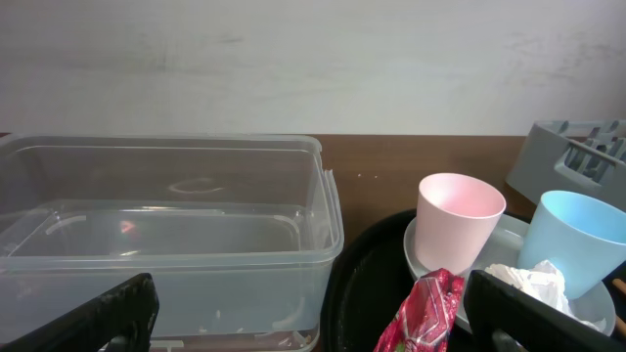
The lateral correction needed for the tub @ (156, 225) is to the left.
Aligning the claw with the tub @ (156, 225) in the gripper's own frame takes 18 centimeters left and 14 centimeters down.
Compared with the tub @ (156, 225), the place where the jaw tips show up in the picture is lower.
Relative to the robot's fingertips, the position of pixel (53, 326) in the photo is lower.
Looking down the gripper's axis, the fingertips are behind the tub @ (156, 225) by 23 centimeters.
